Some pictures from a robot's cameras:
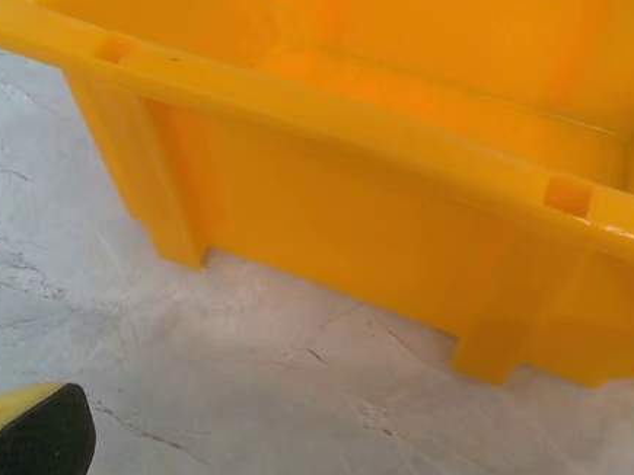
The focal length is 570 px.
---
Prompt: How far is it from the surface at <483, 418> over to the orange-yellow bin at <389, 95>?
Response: 12.1 cm

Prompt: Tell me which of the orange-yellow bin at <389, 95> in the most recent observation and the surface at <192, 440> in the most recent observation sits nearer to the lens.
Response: the surface at <192, 440> in the most recent observation

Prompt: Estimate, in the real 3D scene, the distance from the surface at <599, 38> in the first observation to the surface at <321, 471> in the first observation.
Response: 15.4 cm

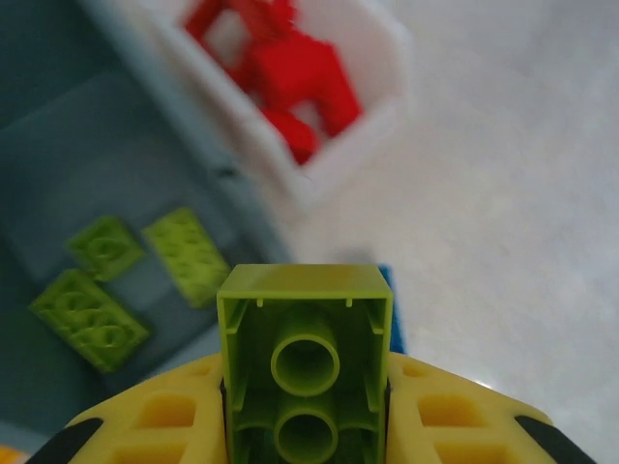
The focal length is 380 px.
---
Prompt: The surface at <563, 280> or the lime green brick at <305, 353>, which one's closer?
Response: the lime green brick at <305, 353>

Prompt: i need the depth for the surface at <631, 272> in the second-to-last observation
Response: 10.0 cm

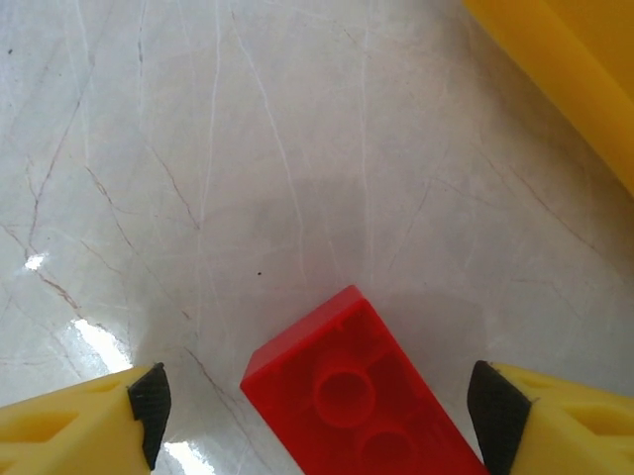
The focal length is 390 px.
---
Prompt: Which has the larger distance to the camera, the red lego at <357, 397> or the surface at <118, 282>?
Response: the surface at <118, 282>

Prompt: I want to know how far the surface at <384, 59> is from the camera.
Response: 9.9 cm

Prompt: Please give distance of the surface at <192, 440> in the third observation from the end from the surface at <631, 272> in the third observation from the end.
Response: 10.9 cm

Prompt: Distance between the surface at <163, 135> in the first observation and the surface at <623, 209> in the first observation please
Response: 9.4 cm

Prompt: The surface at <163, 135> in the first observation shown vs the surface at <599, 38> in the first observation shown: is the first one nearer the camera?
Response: yep

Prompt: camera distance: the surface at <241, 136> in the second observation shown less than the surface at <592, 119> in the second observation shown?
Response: yep

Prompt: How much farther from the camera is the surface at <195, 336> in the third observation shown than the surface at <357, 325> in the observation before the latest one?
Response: 2.2 cm

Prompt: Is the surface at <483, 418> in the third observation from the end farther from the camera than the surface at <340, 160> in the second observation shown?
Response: nope

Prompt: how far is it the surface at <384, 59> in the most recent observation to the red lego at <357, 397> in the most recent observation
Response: 8.2 cm

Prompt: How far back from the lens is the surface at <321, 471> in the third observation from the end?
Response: 14.2 cm

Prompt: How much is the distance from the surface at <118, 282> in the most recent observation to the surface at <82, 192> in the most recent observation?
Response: 2.5 cm

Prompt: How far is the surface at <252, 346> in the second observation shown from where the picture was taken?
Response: 8.2 cm

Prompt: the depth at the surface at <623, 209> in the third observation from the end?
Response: 8.8 cm

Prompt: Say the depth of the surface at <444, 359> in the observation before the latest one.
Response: 28.1 cm

